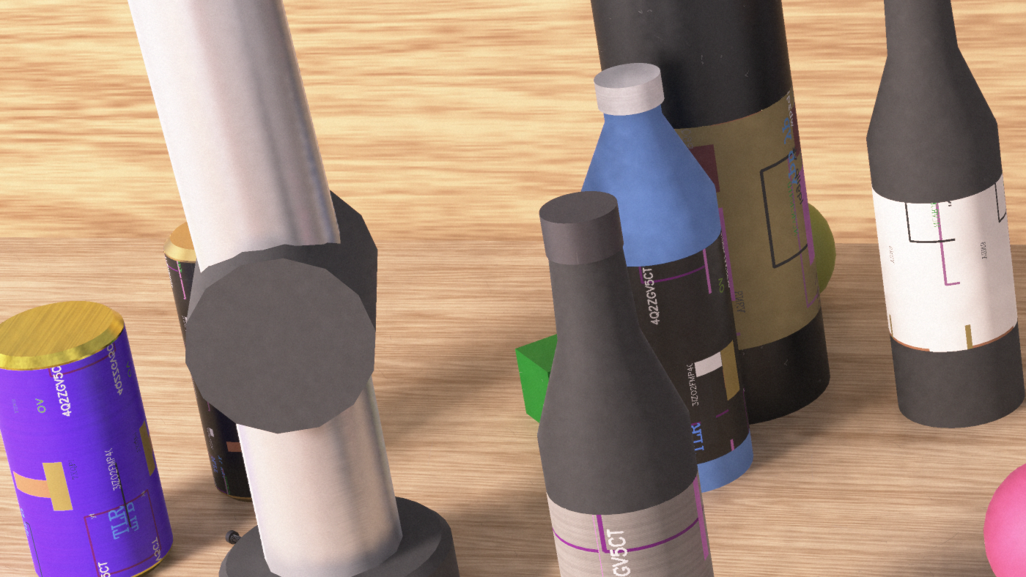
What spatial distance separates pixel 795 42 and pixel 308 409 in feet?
2.116

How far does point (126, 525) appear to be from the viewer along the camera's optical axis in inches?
58.07

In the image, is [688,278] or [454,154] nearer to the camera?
[688,278]

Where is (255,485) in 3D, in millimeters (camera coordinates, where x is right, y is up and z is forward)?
(-111, -85, 1384)

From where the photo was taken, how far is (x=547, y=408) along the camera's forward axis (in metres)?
1.239

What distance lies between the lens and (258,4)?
129.2 cm

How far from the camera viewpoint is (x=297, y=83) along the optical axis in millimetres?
1318

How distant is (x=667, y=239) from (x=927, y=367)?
150 millimetres

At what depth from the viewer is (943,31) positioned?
1439 mm

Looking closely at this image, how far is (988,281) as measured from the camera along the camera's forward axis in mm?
1475

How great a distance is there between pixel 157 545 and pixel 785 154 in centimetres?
34.4

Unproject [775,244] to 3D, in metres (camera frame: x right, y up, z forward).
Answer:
(0.123, 0.020, 1.507)

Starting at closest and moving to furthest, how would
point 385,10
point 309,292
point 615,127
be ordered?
1. point 309,292
2. point 615,127
3. point 385,10

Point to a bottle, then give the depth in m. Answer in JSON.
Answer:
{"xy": [613, 415], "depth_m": 1.220}

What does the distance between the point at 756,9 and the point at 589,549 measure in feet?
1.081

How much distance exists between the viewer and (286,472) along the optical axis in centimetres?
136.7

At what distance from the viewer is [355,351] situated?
1.329 metres
